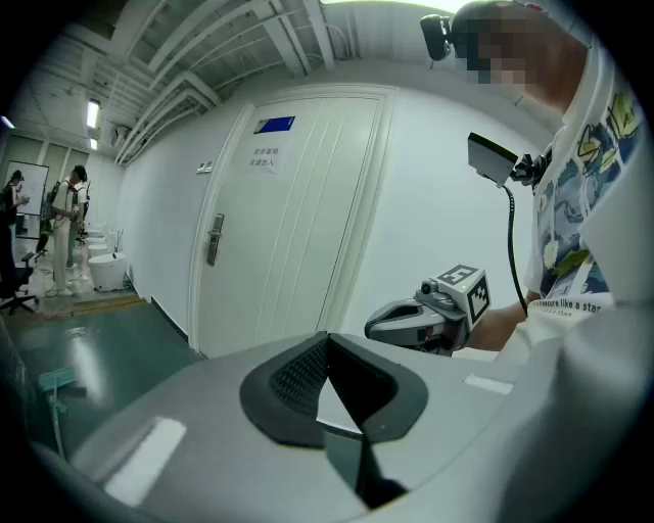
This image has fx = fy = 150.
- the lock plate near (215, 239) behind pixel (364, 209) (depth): 18.7 centimeters
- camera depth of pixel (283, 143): 72.4 centimeters
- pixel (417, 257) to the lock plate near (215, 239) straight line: 108.8 centimeters
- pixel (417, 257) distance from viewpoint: 57.5 centimeters
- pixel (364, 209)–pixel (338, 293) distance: 37.4 centimeters
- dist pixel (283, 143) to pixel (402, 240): 80.3 centimeters
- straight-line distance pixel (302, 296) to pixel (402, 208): 57.6 centimeters
